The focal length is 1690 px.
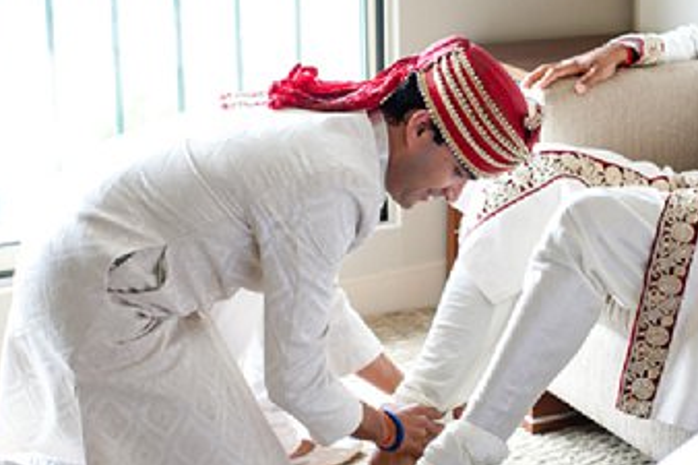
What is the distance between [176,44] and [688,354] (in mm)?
1652

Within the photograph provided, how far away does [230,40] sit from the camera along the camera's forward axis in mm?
3909

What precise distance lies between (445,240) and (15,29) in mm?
1073

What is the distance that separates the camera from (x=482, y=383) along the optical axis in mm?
2588

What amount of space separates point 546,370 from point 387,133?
45cm

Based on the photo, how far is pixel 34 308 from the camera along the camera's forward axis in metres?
2.49

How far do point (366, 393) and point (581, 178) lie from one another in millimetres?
675

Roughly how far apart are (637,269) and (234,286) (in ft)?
2.09

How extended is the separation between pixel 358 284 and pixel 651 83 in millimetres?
968

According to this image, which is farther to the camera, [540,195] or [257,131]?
[540,195]

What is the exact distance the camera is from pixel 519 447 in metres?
3.07

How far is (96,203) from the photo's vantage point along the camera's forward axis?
2.46 meters

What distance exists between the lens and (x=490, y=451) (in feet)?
8.32

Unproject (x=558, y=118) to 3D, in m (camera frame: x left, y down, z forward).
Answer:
(-0.38, -0.21, 3.08)

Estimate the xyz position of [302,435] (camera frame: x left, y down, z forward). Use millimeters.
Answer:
(82, 360, 3032)

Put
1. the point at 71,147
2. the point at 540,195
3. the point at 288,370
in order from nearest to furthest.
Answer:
the point at 288,370, the point at 540,195, the point at 71,147

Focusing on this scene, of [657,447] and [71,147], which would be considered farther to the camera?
[71,147]

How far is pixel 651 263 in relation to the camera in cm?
264

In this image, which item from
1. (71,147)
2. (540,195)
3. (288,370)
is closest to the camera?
(288,370)

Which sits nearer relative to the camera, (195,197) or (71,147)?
(195,197)

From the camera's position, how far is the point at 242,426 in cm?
252

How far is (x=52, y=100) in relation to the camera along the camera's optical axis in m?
3.79

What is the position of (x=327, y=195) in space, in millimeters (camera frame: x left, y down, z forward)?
(30, -52, 2367)
